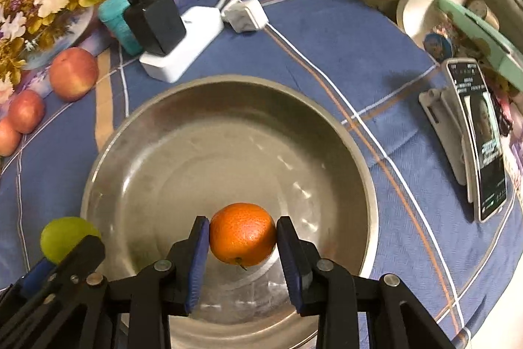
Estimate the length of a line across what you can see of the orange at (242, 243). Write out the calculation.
Real span ≈ 3.6 cm
Endpoints: (242, 202), (242, 268)
Apparent span = 268 − 202 = 66 px
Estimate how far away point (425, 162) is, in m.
0.167
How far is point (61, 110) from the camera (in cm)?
26.5
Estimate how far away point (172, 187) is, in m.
0.196
